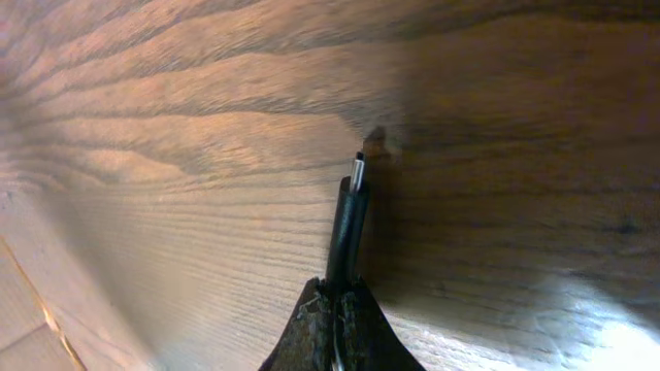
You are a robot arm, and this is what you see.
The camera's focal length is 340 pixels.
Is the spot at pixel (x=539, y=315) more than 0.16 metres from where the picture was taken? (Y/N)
N
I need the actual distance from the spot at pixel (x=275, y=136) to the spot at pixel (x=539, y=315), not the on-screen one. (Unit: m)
0.074 metres
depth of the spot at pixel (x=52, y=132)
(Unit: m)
0.200 metres
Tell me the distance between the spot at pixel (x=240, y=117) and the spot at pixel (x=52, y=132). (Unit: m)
0.174 metres
